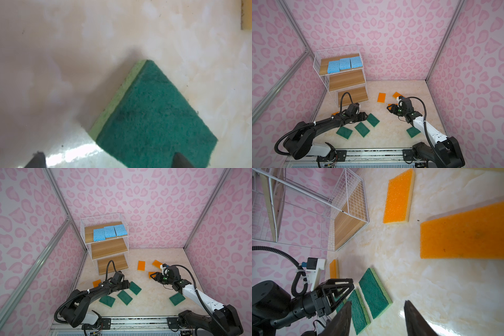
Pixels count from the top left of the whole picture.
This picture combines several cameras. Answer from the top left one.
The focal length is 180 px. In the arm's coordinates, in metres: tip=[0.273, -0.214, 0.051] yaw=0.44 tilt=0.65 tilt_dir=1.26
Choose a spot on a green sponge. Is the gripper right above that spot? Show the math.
Green sponge: pixel (153, 120)
Where the gripper would land: (80, 135)
Gap right in the picture: about 0.052 m
Gap up in the picture: about 0.009 m
Picture right, in the arm's axes = (cos(yaw), sin(yaw)) = (cos(0.44), sin(0.44)) = (0.905, 0.426)
Picture up, in the arm's axes = (-sin(yaw), cos(yaw)) = (-0.426, 0.905)
Move = gap right * picture right + gap up * picture up = 0.052 * (0.905, 0.426) + 0.009 * (-0.426, 0.905) = (0.043, 0.030) m
Goal = tip + move = (0.273, -0.214) + (0.043, 0.030) = (0.316, -0.184) m
Distance to move = sqrt(0.043^2 + 0.030^2) = 0.052 m
Lined up (within 0.02 m)? 0.052 >= 0.02, so no
